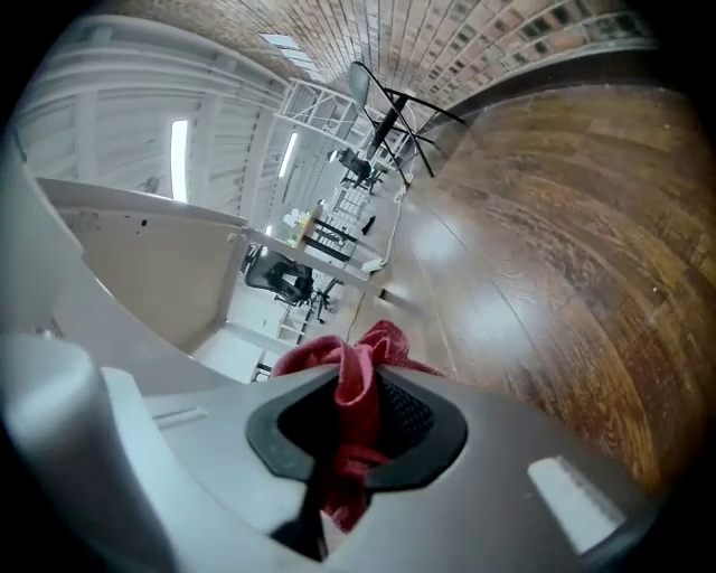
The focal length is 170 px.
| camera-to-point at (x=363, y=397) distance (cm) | 8.2 |
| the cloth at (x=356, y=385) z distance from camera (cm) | 9.0 |
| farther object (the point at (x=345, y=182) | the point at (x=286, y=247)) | point at (x=345, y=182) |
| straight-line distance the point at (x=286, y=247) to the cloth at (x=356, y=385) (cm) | 72.5 |
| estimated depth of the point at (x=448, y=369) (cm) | 33.3 |
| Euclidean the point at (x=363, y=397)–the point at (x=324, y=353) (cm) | 4.0 |
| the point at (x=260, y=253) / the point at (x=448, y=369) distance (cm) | 190.0 |
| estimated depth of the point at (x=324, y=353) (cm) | 10.8 |
